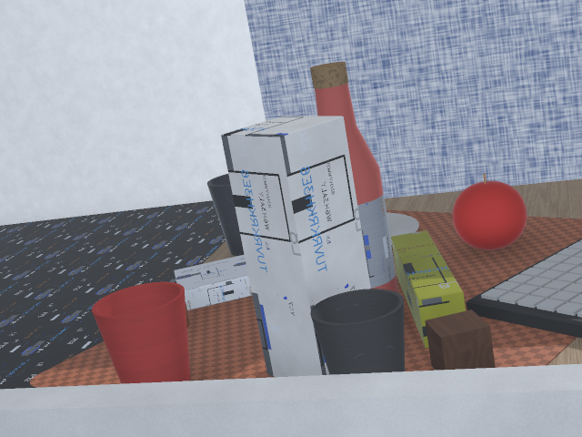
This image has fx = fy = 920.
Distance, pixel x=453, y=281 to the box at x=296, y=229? Approximately 0.169 m.
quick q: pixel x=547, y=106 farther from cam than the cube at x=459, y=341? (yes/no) yes
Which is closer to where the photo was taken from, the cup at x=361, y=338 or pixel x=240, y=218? The cup at x=361, y=338 is the nearer one.
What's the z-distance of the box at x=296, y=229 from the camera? About 0.667 m.
